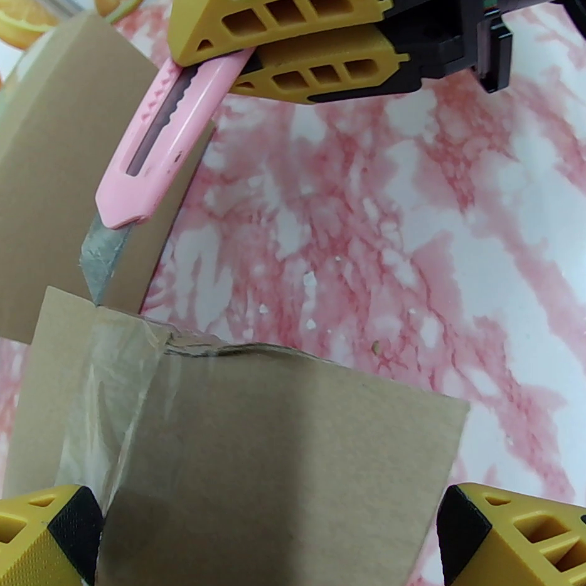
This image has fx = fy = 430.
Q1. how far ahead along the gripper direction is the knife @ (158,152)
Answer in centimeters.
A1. 5.9 centimeters.

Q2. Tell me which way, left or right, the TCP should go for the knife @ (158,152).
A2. Left.

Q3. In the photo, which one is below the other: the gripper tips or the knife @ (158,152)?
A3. The gripper tips.

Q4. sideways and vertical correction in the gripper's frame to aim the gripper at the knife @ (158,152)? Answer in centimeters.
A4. Left: 2.3 centimeters, up: 7.0 centimeters.

